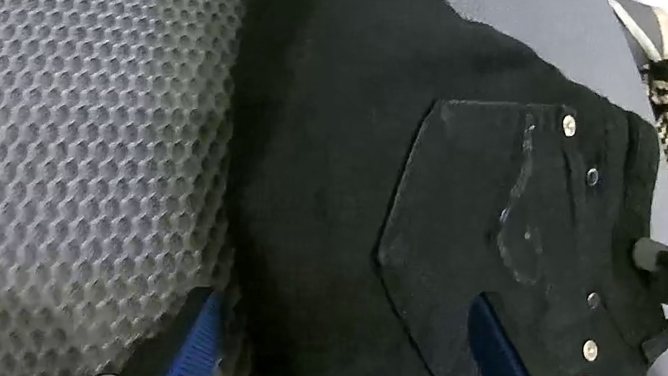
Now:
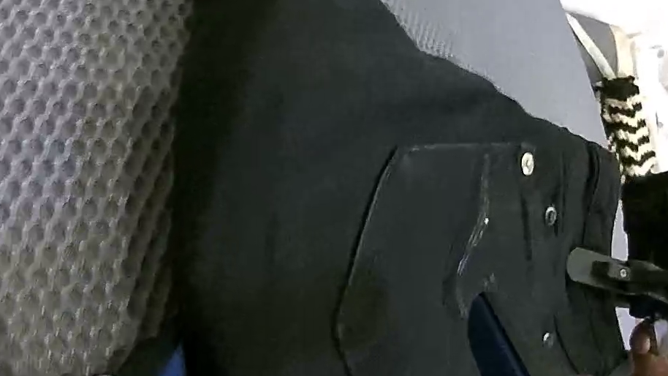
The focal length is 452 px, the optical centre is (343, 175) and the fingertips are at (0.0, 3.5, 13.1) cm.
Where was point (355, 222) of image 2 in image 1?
[395, 168]
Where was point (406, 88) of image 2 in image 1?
[445, 47]
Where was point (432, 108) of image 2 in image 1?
[471, 67]
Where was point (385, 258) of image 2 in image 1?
[426, 203]
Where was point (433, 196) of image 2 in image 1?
[474, 148]
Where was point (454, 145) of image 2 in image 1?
[494, 102]
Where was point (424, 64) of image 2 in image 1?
[463, 27]
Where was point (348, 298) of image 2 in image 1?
[389, 239]
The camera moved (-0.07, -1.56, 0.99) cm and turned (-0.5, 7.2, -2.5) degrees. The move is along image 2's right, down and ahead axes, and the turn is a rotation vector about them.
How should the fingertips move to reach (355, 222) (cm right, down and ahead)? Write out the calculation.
In image 1: (395, 168)
Lens distortion: small
Without the rotation = (395, 168) rotated by (0.5, -7.2, 2.5) degrees = (338, 165)
Disparity in y = 165 - 222 = -57 px
Pixels from centre = 165 - 175 = -10 px
Depth = (focal length · move down - pixels from centre · move ahead) / disparity = (452 · (-1.56) - (-10) · 0.99) / (-57) = (-705.12 - (-9.9)) / (-57) = -695.22 / (-57) = 12.2 cm
Right of the camera = (x - centre x) · depth / focal length = (355 - 343) · 12.2 / 452 = 0.3 cm
Down from the camera = (y - centre y) · depth / focal length = (222 - 175) · 12.2 / 452 = 1.3 cm
From the fingertips = (right, down, depth) - fingertips = (0.3, 1.3, 12.2) - (0.0, 3.5, 13.1) = (0.3, -2.2, -0.9) cm
Between the fingers? no
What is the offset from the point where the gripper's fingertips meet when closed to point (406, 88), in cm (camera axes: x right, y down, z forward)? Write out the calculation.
In image 1: (445, 47)
Lens distortion: too large to triangulate
Depth ≈ 14.2 cm
Right of the camera = (x - centre x) · depth / focal length = (406 - 343) · 14.2 / 452 = 2.0 cm
Down from the camera = (y - centre y) · depth / focal length = (88 - 175) · 14.2 / 452 = -2.7 cm
From the fingertips = (right, down, depth) - fingertips = (2.0, -2.7, 14.2) - (0.0, 3.5, 13.1) = (2.0, -6.2, 1.1) cm
Between the fingers? no
